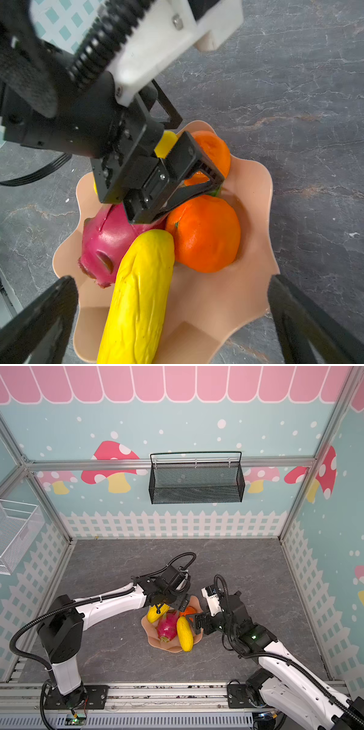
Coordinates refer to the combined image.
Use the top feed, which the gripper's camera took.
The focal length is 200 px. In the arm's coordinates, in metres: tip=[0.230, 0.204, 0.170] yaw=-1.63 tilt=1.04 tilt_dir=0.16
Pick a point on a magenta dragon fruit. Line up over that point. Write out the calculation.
Magenta dragon fruit: at (107, 240)
Where the gripper would land: (216, 296)
Error right in the image ≈ -0.090 m
Error up in the image ≈ 0.044 m
Image right, in the arm's axes = (cos(yaw), sin(yaw)) = (cos(-1.63), sin(-1.63)) = (-0.059, -0.998)
Image up, in the arm's axes = (-sin(yaw), cos(yaw)) = (0.998, -0.059)
Move = error right * image right + error up * image up = -0.090 * (-0.059, -0.998) + 0.044 * (0.998, -0.059) = (0.049, 0.087) m
Goal = tip + move = (0.230, 0.204) + (0.049, 0.087) = (0.279, 0.291) m
Distance to move = sqrt(0.049^2 + 0.087^2) = 0.100 m
Lined up before the move (within 0.02 m)? 0.100 >= 0.02, so no
